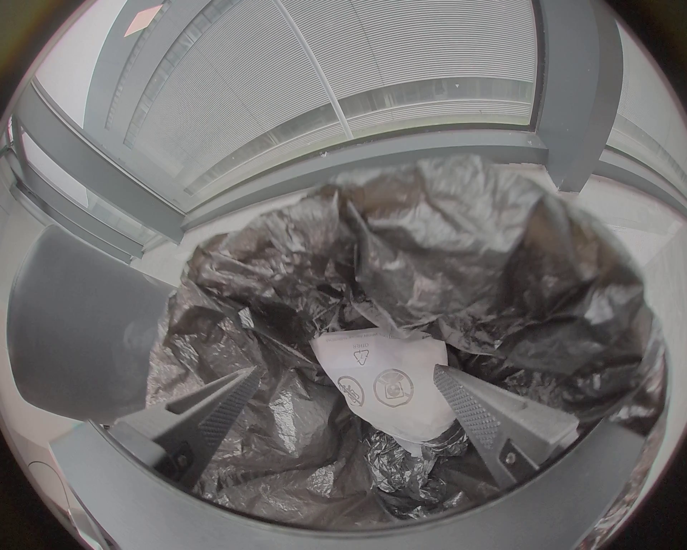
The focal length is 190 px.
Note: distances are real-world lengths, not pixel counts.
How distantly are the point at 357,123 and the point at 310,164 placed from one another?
0.155 meters

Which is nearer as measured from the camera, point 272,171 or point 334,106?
point 334,106

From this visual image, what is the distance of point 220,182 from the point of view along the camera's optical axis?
55.4 cm

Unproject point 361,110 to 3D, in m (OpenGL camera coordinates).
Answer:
(0.041, 0.348, -0.313)

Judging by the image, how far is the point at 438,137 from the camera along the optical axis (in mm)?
306

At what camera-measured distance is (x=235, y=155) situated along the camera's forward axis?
1.462 feet

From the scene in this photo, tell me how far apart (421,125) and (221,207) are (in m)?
0.668

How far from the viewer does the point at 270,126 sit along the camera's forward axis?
1.183 feet

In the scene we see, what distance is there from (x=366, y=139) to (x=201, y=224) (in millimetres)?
760

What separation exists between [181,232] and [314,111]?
2.917ft

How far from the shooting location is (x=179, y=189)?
0.577 metres

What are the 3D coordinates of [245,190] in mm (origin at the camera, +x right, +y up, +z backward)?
(-313, 272, -528)

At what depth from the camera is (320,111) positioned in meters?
0.323

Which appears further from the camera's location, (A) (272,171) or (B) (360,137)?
(A) (272,171)

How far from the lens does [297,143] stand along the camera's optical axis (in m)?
0.412

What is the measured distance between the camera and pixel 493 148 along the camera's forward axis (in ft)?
0.829

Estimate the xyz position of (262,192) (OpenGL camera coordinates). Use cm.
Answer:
(-23.7, 24.1, -49.5)

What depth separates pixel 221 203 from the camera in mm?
578

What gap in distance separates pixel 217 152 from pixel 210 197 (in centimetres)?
27.6

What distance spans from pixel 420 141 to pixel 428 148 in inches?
1.29
